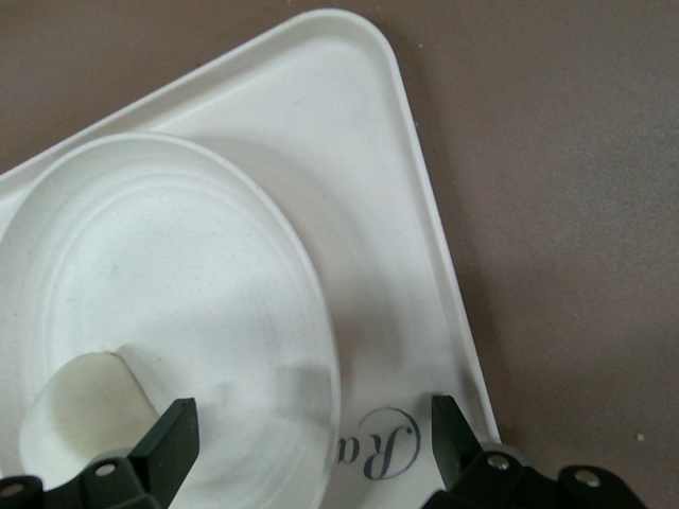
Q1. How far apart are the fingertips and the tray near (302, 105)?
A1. 12.3 centimeters

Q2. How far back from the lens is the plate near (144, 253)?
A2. 20.3 centimeters

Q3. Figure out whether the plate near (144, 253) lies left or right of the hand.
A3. Left

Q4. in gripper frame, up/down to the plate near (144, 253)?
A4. 5.6 centimeters up

